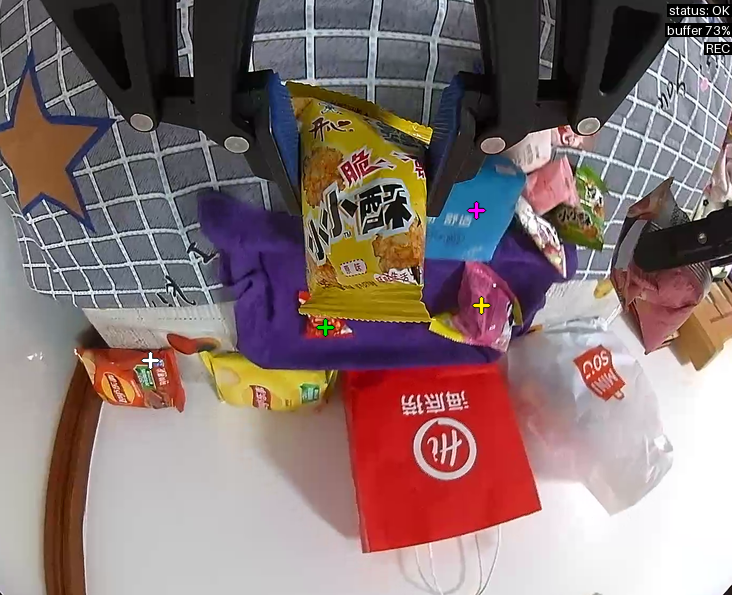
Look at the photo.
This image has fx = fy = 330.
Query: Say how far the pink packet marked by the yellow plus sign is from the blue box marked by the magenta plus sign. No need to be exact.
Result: approximately 140 mm
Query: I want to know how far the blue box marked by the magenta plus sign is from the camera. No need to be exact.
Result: approximately 223 mm
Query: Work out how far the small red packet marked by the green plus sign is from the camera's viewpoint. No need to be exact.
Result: approximately 364 mm
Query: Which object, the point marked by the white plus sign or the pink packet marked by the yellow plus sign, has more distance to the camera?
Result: the point marked by the white plus sign
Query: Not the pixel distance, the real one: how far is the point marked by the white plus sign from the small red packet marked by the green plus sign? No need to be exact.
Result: approximately 278 mm
